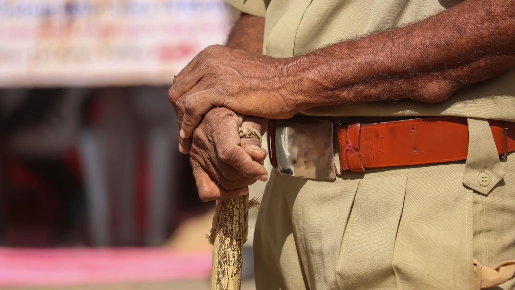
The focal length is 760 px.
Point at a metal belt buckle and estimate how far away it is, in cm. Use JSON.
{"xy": [304, 148], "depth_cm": 73.6}
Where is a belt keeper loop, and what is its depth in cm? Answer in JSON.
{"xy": [354, 148], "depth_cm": 70.9}
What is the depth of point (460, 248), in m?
0.675
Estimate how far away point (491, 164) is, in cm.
67.5
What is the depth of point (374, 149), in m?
0.702
